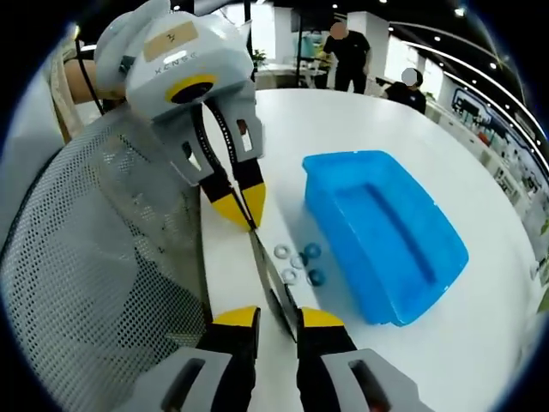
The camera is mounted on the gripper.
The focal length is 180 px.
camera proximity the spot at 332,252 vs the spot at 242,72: the spot at 242,72
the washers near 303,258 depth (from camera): 16.6 centimeters
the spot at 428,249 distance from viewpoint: 15.0 centimeters
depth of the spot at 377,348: 10.9 centimeters
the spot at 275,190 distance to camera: 22.2 centimeters
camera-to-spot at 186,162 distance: 12.8 centimeters
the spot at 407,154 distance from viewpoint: 30.8 centimeters
